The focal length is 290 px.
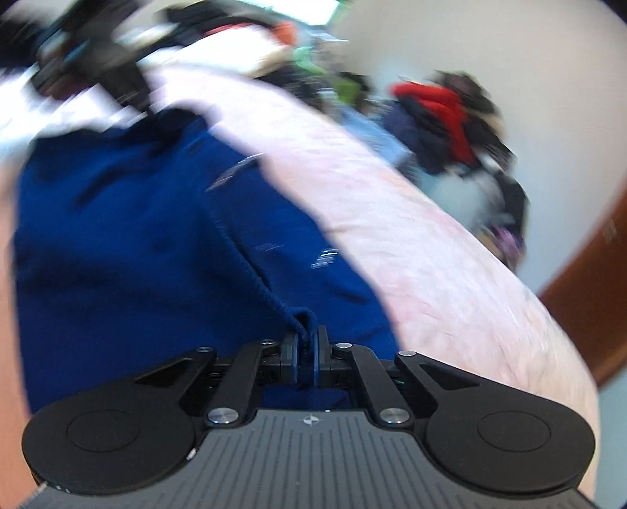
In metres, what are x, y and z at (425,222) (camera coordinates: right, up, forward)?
(0.194, 0.067, 0.462)

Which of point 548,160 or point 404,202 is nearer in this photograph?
point 404,202

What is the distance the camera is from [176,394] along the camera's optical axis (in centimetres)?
6.1

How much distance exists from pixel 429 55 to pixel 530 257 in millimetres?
1891

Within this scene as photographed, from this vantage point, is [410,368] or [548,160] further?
[548,160]

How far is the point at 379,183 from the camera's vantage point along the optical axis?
506 millimetres

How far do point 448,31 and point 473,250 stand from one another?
99.88 inches

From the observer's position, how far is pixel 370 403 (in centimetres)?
6.2

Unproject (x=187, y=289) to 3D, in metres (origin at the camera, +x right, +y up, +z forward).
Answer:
(-0.079, -0.017, 0.176)

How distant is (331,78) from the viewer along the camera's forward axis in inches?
83.94

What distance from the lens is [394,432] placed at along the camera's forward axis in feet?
0.17

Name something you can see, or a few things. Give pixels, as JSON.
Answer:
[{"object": "sweater", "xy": [137, 254]}]

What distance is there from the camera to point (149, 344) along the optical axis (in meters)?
0.14

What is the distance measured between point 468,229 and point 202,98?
5.279ft

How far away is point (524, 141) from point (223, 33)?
80.74 inches

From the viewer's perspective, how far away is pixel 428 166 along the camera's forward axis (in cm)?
158.7

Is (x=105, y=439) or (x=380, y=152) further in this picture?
(x=380, y=152)

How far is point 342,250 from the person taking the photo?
30.1 cm
